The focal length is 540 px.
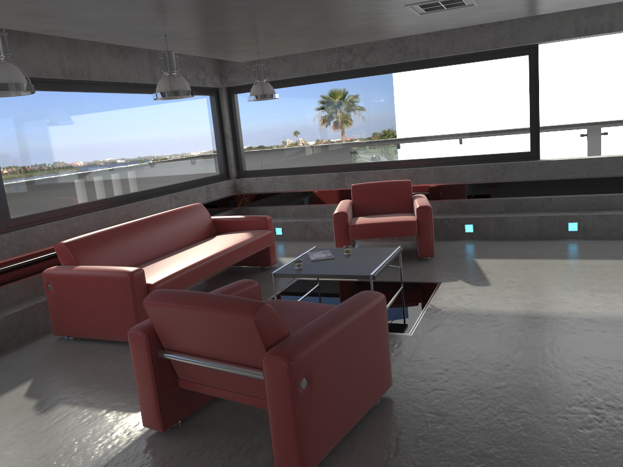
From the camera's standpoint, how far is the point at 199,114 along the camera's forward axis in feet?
27.5

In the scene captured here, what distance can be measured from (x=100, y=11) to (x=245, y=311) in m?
2.65

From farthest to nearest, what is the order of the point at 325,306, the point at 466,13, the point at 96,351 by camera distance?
the point at 466,13 → the point at 96,351 → the point at 325,306

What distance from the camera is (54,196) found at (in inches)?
231

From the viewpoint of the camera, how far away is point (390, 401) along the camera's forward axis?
330 cm

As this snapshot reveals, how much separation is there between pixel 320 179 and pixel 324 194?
24 centimetres

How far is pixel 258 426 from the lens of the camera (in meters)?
3.16

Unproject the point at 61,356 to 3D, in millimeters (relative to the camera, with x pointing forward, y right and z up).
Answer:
(4540, -2102, -1037)

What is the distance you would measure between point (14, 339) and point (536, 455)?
4.42 metres

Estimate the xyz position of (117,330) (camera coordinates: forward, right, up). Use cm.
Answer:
(460, -165, -83)

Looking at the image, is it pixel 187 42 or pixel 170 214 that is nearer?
pixel 187 42

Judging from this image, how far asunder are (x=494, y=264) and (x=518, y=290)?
3.22 feet

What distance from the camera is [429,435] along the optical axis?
9.53 ft

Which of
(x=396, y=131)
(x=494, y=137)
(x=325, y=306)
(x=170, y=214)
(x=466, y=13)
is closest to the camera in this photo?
(x=325, y=306)

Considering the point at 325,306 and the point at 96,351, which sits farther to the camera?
the point at 96,351

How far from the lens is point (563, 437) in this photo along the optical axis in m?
2.77

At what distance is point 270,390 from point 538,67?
6167 millimetres

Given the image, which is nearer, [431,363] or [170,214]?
[431,363]

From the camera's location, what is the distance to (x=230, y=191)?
8.91 m

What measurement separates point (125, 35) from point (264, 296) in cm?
282

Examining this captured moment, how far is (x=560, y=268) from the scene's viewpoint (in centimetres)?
563

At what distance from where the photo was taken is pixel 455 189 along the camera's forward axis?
762 cm

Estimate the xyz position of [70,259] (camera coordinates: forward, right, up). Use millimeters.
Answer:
(4912, -2190, -235)
